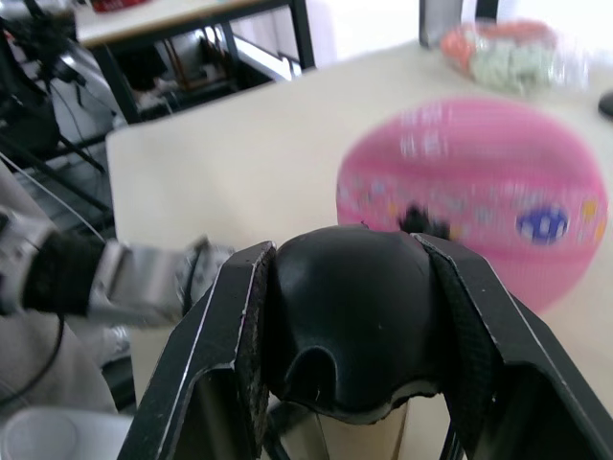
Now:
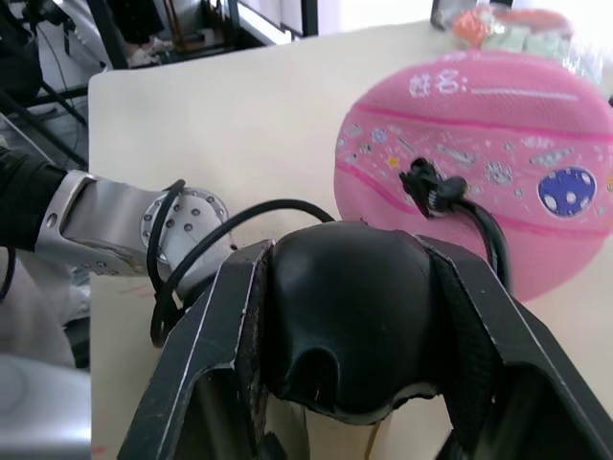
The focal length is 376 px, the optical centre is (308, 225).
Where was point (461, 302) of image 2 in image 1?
on the gripper
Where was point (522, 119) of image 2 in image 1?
[501, 163]
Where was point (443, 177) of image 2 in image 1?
[436, 221]
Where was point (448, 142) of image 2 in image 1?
[439, 189]
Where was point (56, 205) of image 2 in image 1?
[101, 274]
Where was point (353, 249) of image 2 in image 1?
on the gripper
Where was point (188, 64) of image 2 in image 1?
[195, 113]
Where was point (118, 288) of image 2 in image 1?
[157, 339]
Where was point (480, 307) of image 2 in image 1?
on the gripper
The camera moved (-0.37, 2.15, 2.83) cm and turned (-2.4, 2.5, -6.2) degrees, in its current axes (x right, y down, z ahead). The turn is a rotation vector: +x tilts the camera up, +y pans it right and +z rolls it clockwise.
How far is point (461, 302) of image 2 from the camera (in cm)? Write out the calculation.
In image 1: it moves with the camera, so can't triangulate
Depth by eye ≈ 6.7 cm
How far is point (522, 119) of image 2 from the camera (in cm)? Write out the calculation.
In image 1: (501, 163)
Lens distortion: small
Corrected for the turn = (501, 163) rotated by (2.4, -2.5, 6.2) degrees = (488, 168)
Parallax in y = 168 - 119 = 49 px
Pixels from centre = 168 - 225 = -57 px
Depth = (focal length × move down - pixels from centre × move ahead) / parallax = (376 × 2.15 - (-57) × 2.83) / 49 = (808.4 - (-161.31)) / 49 = 969.71 / 49 = 19.8 cm
